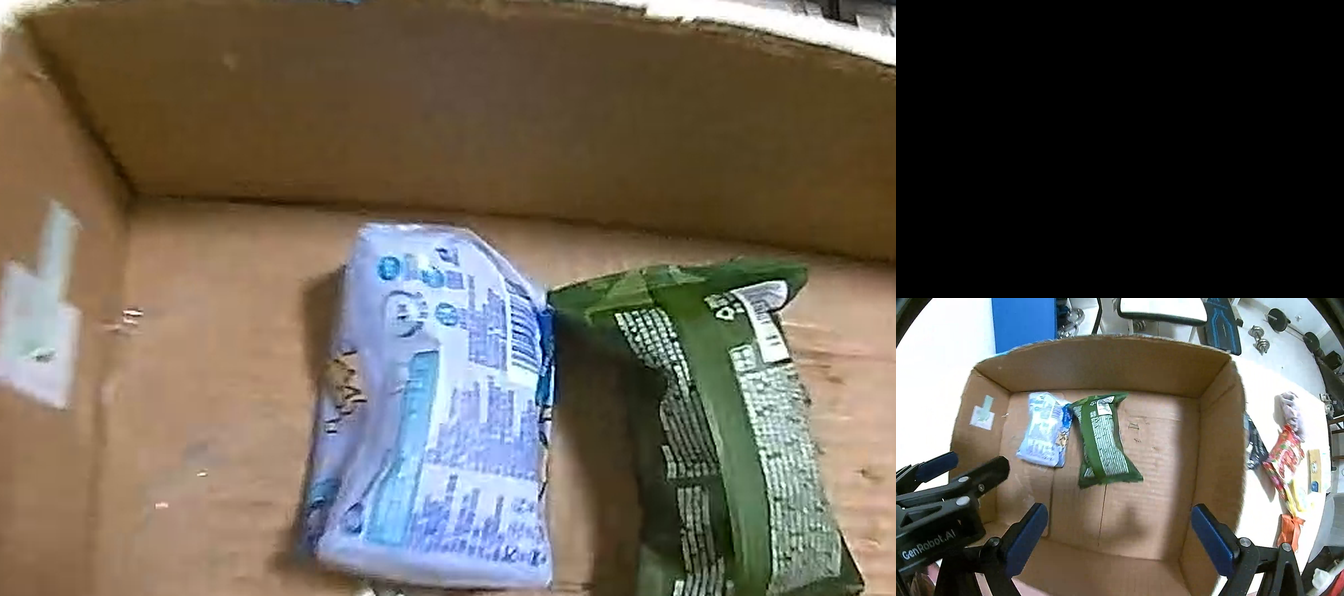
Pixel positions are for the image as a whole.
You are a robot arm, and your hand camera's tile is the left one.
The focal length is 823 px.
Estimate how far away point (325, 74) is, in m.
0.185
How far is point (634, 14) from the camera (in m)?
0.157
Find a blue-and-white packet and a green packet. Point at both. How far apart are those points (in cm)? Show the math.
Blue-and-white packet: pixel (434, 414), depth ~ 20.5 cm
Green packet: pixel (730, 468), depth ~ 20.1 cm
Difference in the image plane ~ 7.9 cm
Depth difference = 20.5 - 20.1 = 0.4 cm
Distance = sqrt(difference in the image plane**2 + depth difference**2) = sqrt(7.9**2 + 0.4**2) = 7.9 cm
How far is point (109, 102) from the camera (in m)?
0.195
